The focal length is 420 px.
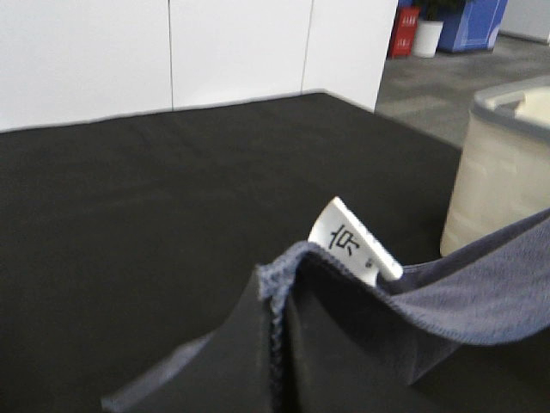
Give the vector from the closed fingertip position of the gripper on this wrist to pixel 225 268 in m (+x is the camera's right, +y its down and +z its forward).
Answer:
(-0.055, 0.061, 0.370)

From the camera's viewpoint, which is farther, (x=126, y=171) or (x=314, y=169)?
(x=314, y=169)

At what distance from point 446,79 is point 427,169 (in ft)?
11.562

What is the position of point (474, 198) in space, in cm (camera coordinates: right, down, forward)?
(22.4, 1.2, 47.6)

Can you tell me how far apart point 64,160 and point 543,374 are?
0.690 meters

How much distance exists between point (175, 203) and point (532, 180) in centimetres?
43.4

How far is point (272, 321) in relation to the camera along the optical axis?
94 millimetres

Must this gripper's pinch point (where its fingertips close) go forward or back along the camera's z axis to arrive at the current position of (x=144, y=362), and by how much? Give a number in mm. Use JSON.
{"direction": "forward", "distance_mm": 253}

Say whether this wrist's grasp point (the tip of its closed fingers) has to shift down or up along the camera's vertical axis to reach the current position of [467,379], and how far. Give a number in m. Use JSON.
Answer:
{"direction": "down", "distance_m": 0.139}

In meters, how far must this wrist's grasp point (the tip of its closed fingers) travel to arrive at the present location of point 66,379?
0.316

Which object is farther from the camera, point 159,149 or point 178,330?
point 159,149

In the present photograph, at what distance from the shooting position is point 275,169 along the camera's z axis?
72.5cm

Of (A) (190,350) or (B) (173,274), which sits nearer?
(A) (190,350)

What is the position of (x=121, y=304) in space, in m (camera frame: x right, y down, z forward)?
(-0.153, 0.117, 0.430)

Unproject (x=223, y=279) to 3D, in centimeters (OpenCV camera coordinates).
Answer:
(-5.5, 10.2, 47.4)

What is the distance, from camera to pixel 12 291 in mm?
434

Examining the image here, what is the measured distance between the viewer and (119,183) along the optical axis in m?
0.639

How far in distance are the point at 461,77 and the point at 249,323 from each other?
14.536 feet

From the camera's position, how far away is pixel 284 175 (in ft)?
2.314

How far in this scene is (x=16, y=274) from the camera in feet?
1.493

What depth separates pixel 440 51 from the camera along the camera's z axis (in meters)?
4.811

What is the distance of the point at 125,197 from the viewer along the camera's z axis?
0.607 metres

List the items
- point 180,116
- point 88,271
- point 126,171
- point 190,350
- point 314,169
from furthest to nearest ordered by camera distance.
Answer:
1. point 180,116
2. point 314,169
3. point 126,171
4. point 88,271
5. point 190,350

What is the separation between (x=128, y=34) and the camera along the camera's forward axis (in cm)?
84.0

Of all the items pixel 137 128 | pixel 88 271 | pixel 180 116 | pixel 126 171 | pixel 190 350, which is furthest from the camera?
pixel 180 116

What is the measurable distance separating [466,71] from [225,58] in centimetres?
391.3

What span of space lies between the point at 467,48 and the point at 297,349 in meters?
5.338
